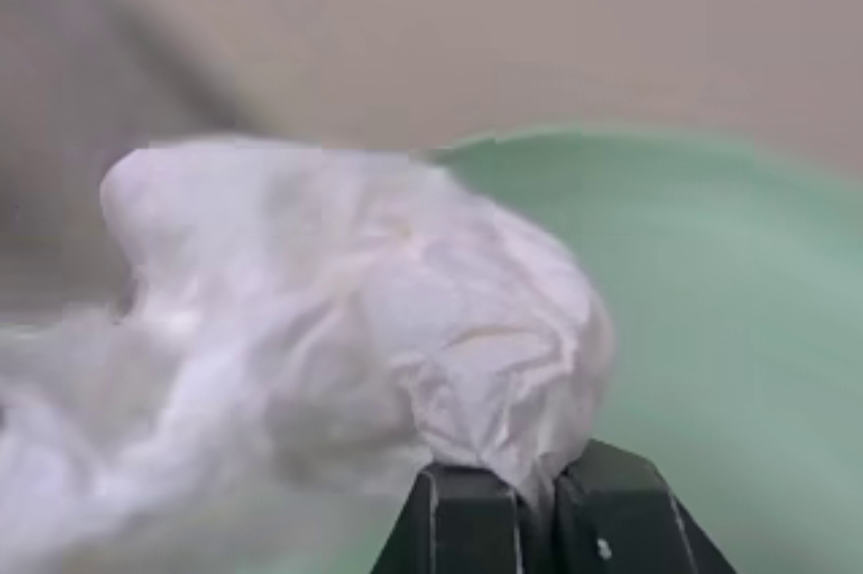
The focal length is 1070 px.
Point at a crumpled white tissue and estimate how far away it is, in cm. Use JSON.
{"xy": [266, 377], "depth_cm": 10.5}
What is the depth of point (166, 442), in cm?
10.7
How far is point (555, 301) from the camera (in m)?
0.101
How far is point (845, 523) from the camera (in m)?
0.215
